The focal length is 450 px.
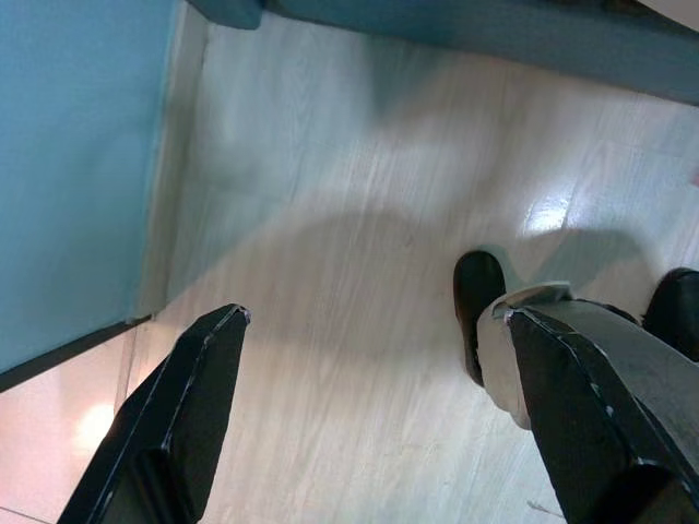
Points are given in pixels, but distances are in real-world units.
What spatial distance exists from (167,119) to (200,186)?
11.4 cm

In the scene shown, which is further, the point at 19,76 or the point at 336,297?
the point at 336,297

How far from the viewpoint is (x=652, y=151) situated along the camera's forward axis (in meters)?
0.57

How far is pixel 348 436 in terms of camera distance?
2.292 feet

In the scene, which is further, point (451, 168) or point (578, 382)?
point (451, 168)

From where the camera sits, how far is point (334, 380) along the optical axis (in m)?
0.69

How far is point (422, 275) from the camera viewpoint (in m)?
0.64

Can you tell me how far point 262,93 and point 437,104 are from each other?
24.8 cm

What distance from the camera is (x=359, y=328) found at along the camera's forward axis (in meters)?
0.66

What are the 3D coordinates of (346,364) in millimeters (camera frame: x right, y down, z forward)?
(-9, 156, 676)

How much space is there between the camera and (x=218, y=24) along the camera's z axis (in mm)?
564

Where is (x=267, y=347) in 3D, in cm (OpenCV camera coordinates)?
(-13.4, 13.6, 69.8)

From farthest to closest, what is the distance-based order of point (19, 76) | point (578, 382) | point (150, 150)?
point (150, 150)
point (19, 76)
point (578, 382)

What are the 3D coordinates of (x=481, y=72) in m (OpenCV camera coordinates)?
(0.169, -0.248, 0.584)

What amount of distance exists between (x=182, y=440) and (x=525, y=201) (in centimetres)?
60.2

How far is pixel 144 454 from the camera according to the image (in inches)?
2.53

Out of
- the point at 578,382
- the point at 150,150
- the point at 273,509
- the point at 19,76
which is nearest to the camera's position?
the point at 578,382

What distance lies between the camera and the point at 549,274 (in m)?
0.61

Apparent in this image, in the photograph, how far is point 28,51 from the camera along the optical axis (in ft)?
1.12

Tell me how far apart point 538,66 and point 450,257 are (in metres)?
0.26

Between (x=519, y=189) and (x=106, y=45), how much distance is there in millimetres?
504

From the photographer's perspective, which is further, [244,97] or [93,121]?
[244,97]

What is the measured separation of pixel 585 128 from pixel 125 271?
2.030 ft
